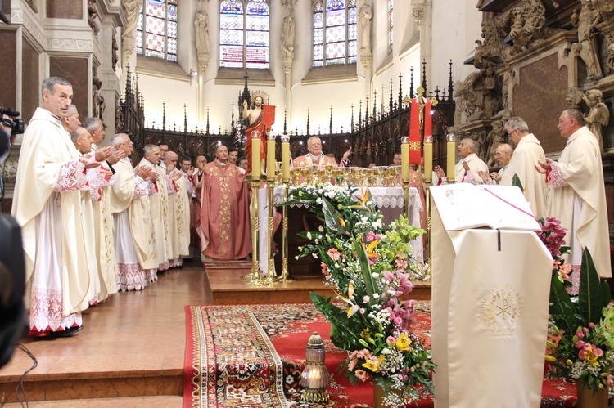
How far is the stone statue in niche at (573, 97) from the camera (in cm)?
756.6
